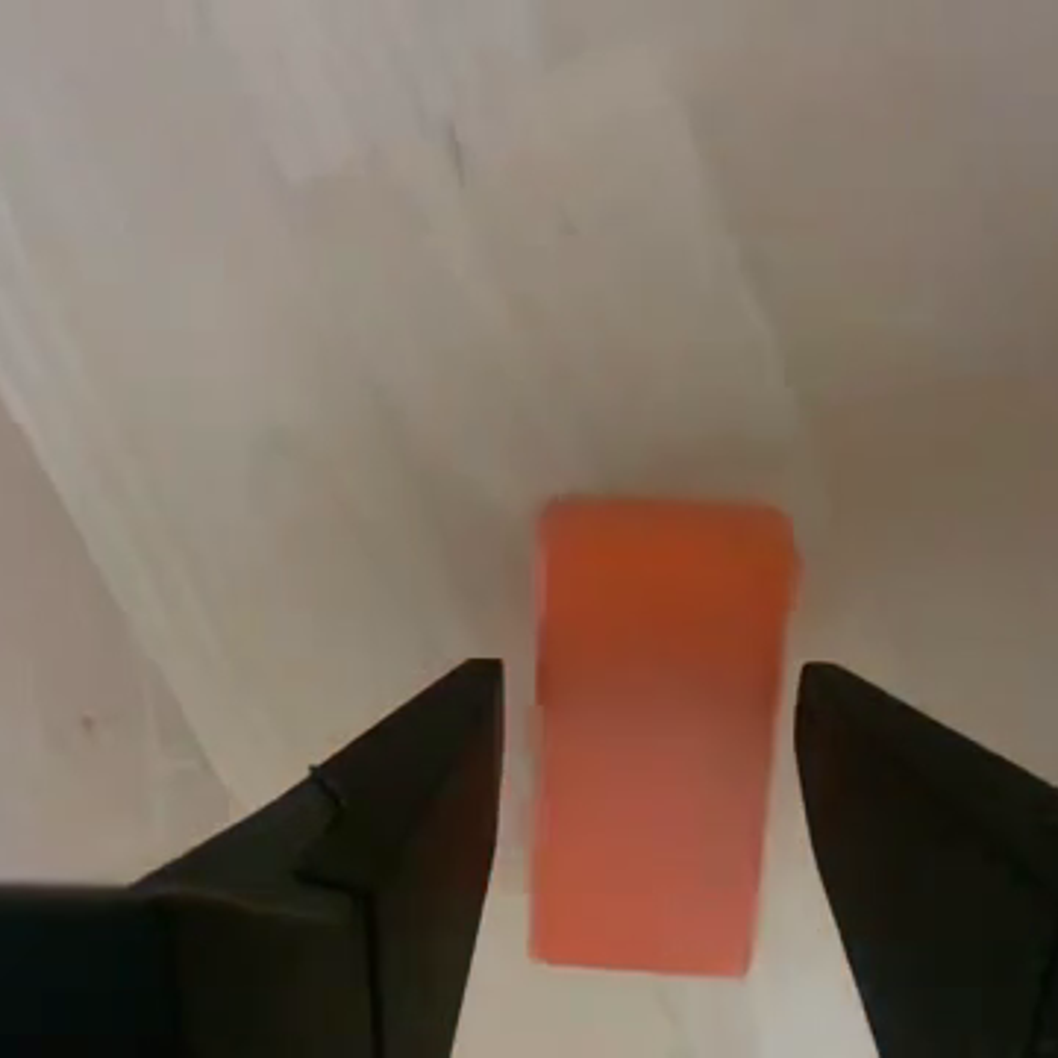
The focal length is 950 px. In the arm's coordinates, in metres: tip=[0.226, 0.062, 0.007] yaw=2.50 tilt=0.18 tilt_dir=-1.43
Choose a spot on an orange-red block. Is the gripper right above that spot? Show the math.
Orange-red block: at (659, 733)
Going straight down, the gripper lands at: (658, 675)
Offset right in the picture ≈ 0.000 m
Offset up in the picture ≈ -0.007 m
Picture right, in the arm's axes = (cos(yaw), sin(yaw)) = (cos(2.50), sin(2.50)) = (-0.801, 0.598)
Picture up, in the arm's axes = (-sin(yaw), cos(yaw)) = (-0.598, -0.801)
Move = offset right × picture right + offset up × picture up = 0.000 × (-0.801, 0.598) + (-0.007) × (-0.598, -0.801) = (0.004, 0.006) m
Target = tip + move = (0.226, 0.062) + (0.004, 0.006) = (0.230, 0.068) m
Distance to move = √(0.004² + 0.006²) = 0.007 m
Lined up (within 0.02 m)? 0.007 < 0.02, so yes
